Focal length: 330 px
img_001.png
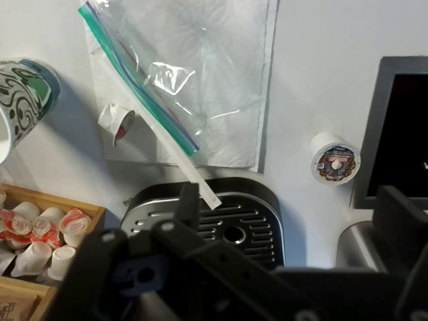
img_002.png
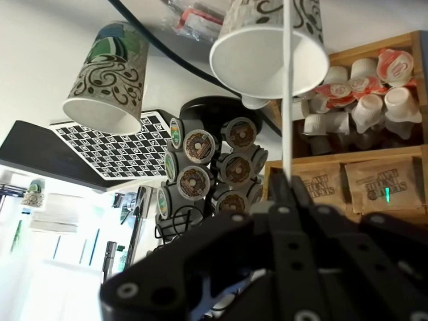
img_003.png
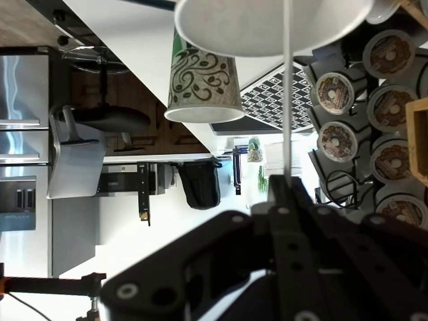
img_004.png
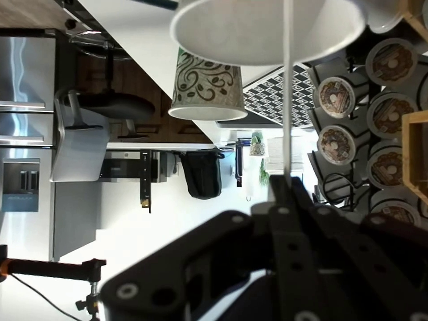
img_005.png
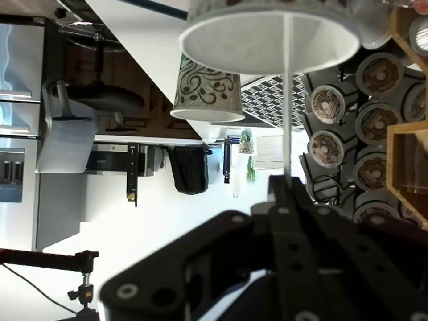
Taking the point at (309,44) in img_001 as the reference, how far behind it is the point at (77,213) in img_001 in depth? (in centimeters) 9.9
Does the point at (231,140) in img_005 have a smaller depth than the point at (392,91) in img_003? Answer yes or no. No
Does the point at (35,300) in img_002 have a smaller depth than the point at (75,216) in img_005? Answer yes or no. Yes
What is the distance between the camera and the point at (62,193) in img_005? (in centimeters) 301.5
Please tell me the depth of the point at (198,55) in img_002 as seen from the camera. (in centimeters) 42.6
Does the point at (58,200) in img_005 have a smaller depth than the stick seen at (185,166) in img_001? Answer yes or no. No
